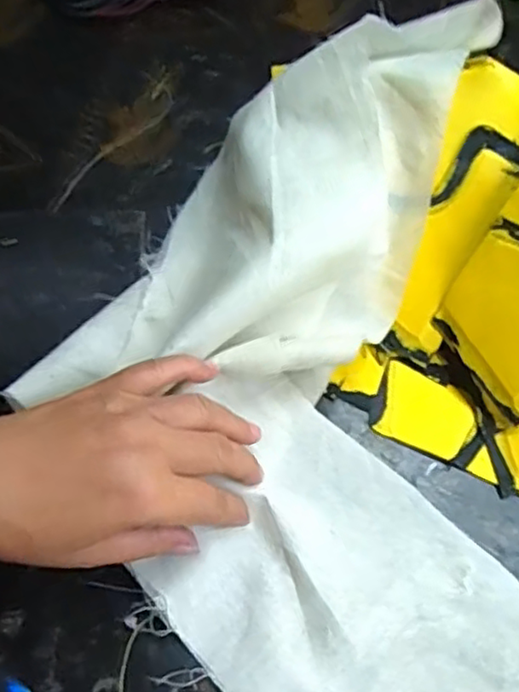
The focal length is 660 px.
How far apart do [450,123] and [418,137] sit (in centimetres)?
1.8

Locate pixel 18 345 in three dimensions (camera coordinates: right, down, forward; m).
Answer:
(-0.140, -0.001, 0.382)

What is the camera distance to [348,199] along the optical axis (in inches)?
14.01

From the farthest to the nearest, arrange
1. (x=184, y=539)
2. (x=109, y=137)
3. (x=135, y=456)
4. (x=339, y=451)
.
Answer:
(x=109, y=137) → (x=339, y=451) → (x=184, y=539) → (x=135, y=456)

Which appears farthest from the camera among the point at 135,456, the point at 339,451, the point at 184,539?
the point at 339,451

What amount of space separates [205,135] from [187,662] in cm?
35.0

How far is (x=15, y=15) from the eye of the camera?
0.512 m

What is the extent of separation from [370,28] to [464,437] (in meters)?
0.237

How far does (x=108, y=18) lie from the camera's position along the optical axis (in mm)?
527

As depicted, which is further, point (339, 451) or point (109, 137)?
point (109, 137)

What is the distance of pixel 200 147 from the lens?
0.483 m

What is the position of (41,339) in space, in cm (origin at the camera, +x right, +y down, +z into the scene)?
(-12.7, -0.4, 38.2)

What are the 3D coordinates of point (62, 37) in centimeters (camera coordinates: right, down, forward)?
(-15.7, -24.7, 52.1)

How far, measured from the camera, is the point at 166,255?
41.1 centimetres

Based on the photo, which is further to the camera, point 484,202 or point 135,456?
point 484,202

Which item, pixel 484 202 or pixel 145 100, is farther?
pixel 145 100

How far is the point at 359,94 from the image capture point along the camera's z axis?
1.184ft

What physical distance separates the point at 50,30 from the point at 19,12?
0.026 metres

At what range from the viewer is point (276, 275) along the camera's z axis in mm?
350

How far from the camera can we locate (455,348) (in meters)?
0.391

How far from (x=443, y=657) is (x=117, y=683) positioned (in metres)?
0.167

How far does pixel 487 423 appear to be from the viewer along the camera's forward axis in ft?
1.273

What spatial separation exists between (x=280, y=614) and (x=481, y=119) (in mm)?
285
